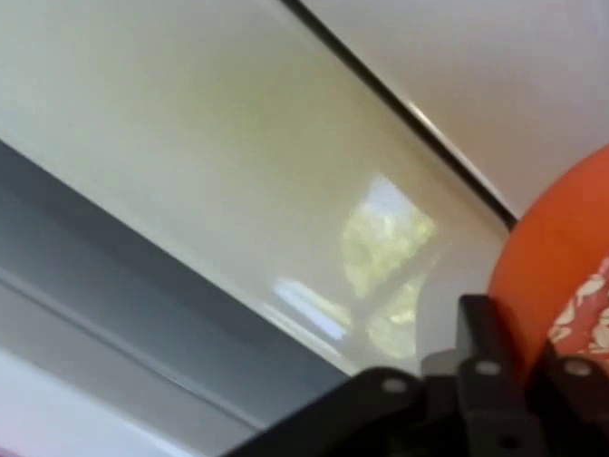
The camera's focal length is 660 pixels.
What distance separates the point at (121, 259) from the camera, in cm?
That's 26.9 centimetres.
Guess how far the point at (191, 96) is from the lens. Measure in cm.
Maybe 20.0 centimetres.
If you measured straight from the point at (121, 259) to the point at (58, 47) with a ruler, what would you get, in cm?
It's about 9.9 centimetres.
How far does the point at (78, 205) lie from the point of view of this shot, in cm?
About 25.6 centimetres from the camera.
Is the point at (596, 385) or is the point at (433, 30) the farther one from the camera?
The point at (433, 30) is further away.
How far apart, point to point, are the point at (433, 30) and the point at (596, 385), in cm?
The distance is about 12.0 centimetres.
